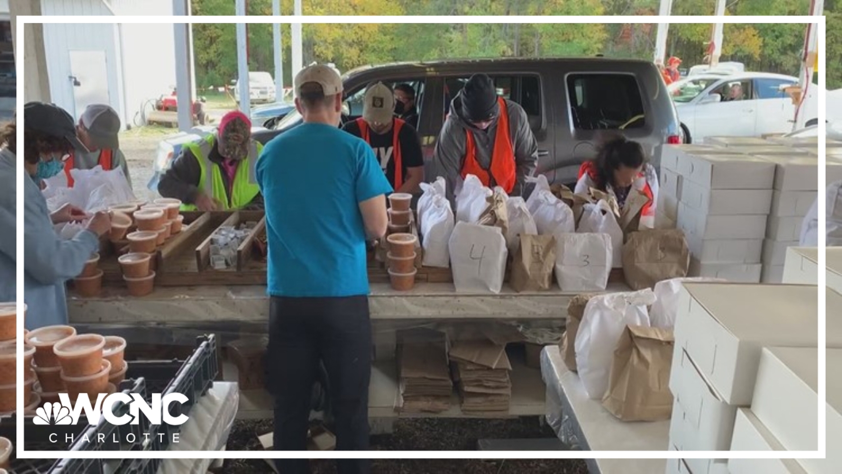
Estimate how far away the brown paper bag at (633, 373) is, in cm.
167.9
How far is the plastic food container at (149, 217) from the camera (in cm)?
249.4
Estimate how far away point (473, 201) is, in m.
2.729
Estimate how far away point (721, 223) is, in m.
2.439
